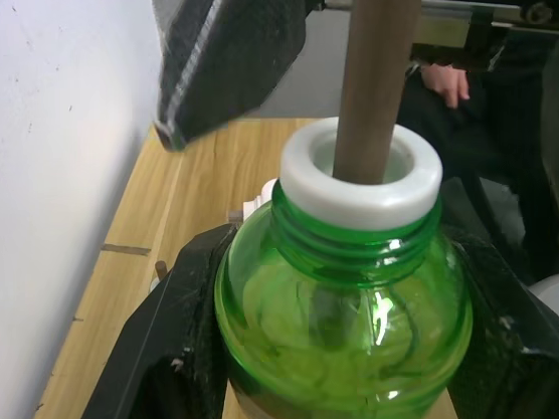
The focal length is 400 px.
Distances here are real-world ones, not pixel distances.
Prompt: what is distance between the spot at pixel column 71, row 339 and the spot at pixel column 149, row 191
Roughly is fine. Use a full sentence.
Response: distance from the spot at pixel column 71, row 339 to the spot at pixel column 149, row 191 is roughly 6 inches

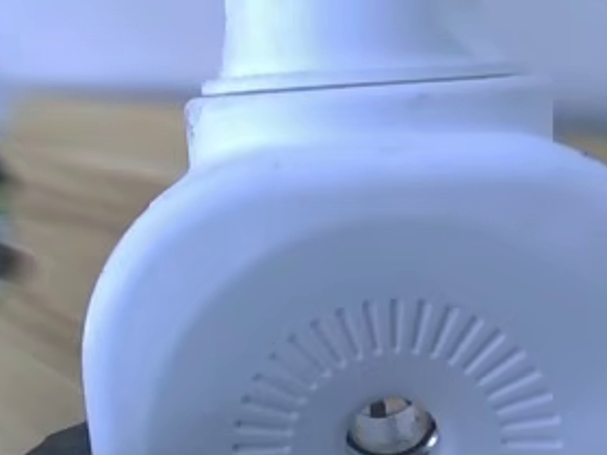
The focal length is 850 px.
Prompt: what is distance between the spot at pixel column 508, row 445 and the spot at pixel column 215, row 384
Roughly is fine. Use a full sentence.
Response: distance from the spot at pixel column 508, row 445 to the spot at pixel column 215, row 384 is roughly 1 inch

